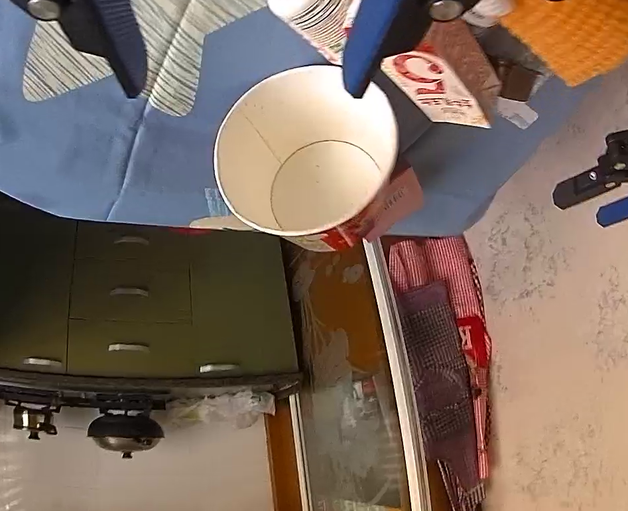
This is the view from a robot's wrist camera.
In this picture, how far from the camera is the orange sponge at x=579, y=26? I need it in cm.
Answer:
14.4cm.
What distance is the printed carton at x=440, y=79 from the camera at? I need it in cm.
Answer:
22.0cm.
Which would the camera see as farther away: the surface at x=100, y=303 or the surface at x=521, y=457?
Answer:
The surface at x=100, y=303.
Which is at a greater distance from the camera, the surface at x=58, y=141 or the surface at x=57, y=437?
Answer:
The surface at x=57, y=437.
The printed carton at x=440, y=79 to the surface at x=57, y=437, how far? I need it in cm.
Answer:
200.3cm.
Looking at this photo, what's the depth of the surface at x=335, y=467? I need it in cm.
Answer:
132.4cm.
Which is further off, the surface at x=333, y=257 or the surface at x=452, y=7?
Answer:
The surface at x=333, y=257.
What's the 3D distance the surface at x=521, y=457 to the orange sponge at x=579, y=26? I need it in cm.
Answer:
116.1cm.
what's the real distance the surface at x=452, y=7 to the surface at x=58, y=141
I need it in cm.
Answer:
33.0cm.
